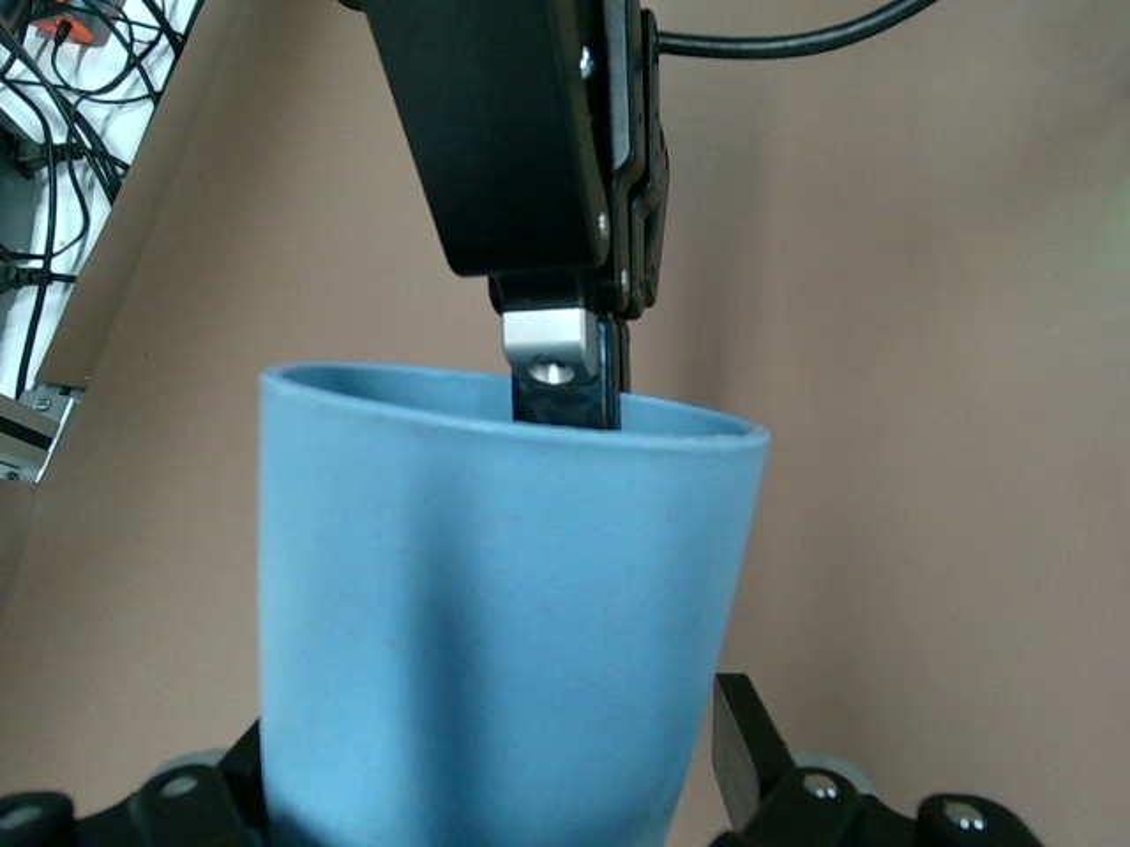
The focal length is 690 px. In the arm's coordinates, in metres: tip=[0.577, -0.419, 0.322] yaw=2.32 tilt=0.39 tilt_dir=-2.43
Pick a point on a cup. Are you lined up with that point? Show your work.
Cup: at (504, 618)
Spot straight below the gripper: (527, 689)
Error right in the image: about 0.000 m
Error up in the image: about 0.015 m
Image right, in the arm's axes = (cos(yaw), sin(yaw)) = (cos(2.32), sin(2.32)) = (-0.681, 0.732)
Image up, in the arm's axes = (-sin(yaw), cos(yaw)) = (-0.732, -0.681)
Move = error right * image right + error up * image up = 0.000 * (-0.681, 0.732) + 0.015 * (-0.732, -0.681) = (-0.011, -0.010) m
Target = tip + move = (0.577, -0.419) + (-0.011, -0.010) = (0.566, -0.429) m
Distance to move = sqrt((-0.011)^2 + (-0.010)^2) = 0.015 m
Lined up (within 0.02 m)? 0.015 < 0.02, so yes
